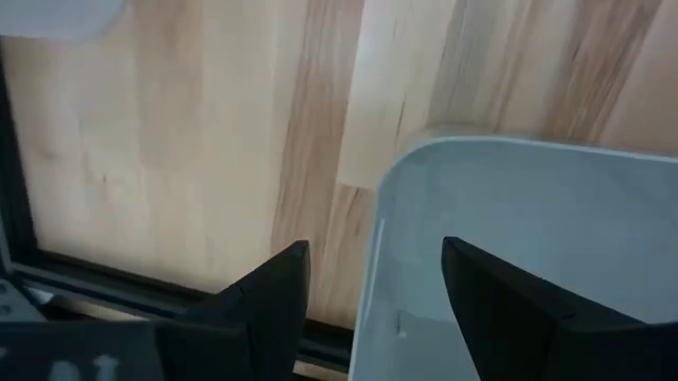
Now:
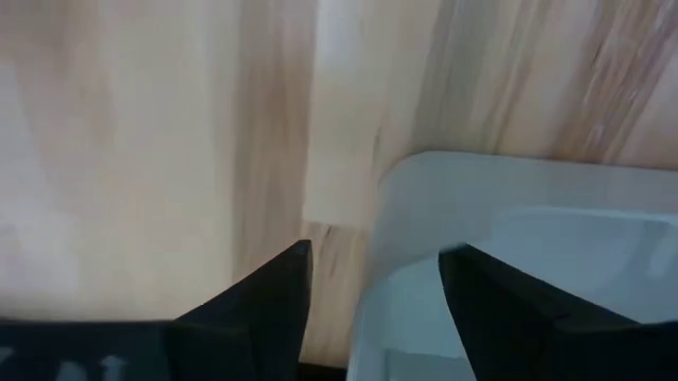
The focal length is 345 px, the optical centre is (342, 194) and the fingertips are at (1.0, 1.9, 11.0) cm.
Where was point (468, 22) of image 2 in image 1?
[475, 25]
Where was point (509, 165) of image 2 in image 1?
[505, 142]
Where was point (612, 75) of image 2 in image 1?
[591, 68]
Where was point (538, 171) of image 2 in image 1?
[530, 148]
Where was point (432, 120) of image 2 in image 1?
[445, 103]
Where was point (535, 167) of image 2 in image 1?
[528, 140]
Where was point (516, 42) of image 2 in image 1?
[512, 40]
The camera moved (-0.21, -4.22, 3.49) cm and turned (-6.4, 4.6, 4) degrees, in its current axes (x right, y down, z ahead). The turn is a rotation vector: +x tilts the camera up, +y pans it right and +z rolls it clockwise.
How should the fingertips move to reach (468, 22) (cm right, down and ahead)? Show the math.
Match in image 1: (475, 25)
Lens distortion: small
Without the rotation = (475, 25) rotated by (6.4, -4.6, -4) degrees = (438, -29)
Shift in y = -29 - 22 = -51 px
Pixels from centre = -29 - 194 = -223 px
Depth = (focal length * move down - pixels from centre * move ahead) / shift = (345 * (-4.22) - (-223) * 3.49) / (-51) = (-1455.9 - (-778.27)) / (-51) = -677.63 / (-51) = 13.3 cm
Right of the camera = (x - centre x) * depth / focal length = (468 - 342) * 13.3 / 345 = 4.9 cm
Down from the camera = (y - centre y) * depth / focal length = (22 - 194) * 13.3 / 345 = -6.6 cm
From the fingertips = (right, down, depth) - fingertips = (4.9, -6.6, 13.3) - (1.0, 1.9, 11.0) = (3.9, -8.5, 2.3) cm
Between the fingers? no
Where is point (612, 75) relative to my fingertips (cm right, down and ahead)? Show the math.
Match in image 1: (591, 68)
Lens distortion: small
Without the rotation = (591, 68) rotated by (6.4, -4.6, -4) degrees = (552, 14)
Shift in y = 14 - 75 = -61 px
Pixels from centre = 14 - 194 = -180 px
Depth = (focal length * move down - pixels from centre * move ahead) / shift = (345 * (-4.22) - (-180) * 3.49) / (-61) = (-1455.9 - (-628.2)) / (-61) = -827.7 / (-61) = 13.6 cm
Right of the camera ≈ 10.8 cm
Down from the camera ≈ -4.8 cm
From the fingertips = (right, down, depth) - fingertips = (10.8, -4.8, 13.6) - (1.0, 1.9, 11.0) = (9.8, -6.7, 2.6) cm
Between the fingers? no
